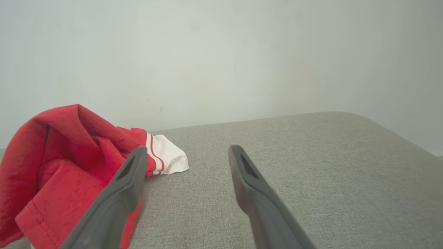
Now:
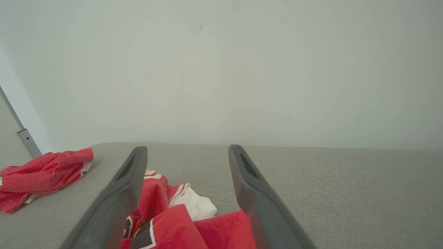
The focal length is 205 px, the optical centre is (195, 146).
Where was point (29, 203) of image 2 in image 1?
out of view
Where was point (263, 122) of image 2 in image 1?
[141, 116]
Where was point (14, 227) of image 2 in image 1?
out of view
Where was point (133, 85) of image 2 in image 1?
[5, 87]
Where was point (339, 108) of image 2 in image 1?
[194, 100]
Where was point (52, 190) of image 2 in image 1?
out of view
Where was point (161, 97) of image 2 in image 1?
[39, 99]
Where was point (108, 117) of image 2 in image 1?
out of view
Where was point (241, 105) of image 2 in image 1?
[119, 102]
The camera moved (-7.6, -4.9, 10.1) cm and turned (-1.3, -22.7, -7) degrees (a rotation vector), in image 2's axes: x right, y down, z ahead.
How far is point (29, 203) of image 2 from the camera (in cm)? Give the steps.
In image 1: out of view, so can't triangulate
Estimated depth ≈ 38.3 cm
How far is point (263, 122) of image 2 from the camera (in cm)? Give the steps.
In image 1: (141, 116)
Lens distortion: small
Without the rotation = (141, 116) rotated by (1.3, 22.7, 7) degrees = (228, 111)
Disparity in x = 228 - 263 = -35 px
Pixels from centre = 228 - 195 = 33 px
Depth = (focal length × move right - pixels from centre × move ahead) / disparity = (205 × (-7.6) - 33 × 10.1) / (-35) = (-1558 - 333.3) / (-35) = -1891.3 / (-35) = 54.0 cm
